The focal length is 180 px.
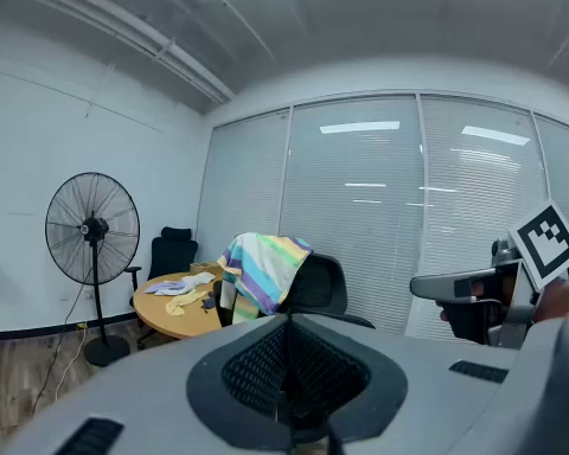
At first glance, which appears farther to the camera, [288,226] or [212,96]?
[212,96]

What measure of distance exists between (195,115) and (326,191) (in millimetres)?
2012

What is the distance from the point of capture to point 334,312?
16.63 inches

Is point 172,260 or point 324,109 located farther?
point 172,260

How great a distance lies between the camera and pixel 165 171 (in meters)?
1.755

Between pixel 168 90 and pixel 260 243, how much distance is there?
7.966ft

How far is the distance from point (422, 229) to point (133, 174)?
253.4 centimetres

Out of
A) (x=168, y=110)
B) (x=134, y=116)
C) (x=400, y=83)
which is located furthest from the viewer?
(x=168, y=110)

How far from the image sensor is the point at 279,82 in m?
1.610

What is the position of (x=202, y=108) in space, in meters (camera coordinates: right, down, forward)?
(-1.123, -1.629, 2.054)

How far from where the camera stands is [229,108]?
191.3cm

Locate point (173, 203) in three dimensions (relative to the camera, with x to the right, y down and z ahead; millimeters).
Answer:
(-1291, -286, 1885)

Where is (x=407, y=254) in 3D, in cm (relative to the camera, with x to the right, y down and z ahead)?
(81.2, 17.6, 104.1)

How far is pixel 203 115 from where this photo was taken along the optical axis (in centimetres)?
208.5

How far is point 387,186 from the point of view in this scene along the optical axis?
1127mm

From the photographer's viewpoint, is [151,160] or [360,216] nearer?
[360,216]

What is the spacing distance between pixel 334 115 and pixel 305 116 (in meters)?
0.271

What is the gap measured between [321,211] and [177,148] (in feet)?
5.985

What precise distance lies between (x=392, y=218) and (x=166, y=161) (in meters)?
2.274

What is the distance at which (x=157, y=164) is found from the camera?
1661mm

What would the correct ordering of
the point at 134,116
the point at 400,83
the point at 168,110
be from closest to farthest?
the point at 400,83
the point at 134,116
the point at 168,110

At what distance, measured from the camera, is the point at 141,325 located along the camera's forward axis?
1.417 meters

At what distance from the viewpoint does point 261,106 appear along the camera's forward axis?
1.685 m
